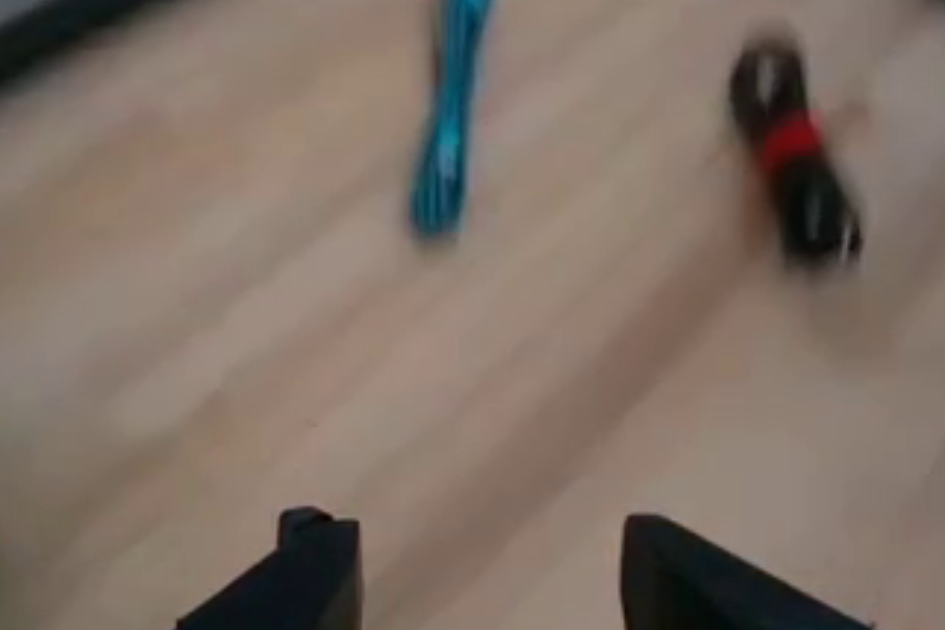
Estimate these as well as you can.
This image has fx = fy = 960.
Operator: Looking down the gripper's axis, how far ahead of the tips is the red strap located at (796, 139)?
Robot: 36 centimetres.
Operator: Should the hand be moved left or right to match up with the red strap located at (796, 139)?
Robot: Right.
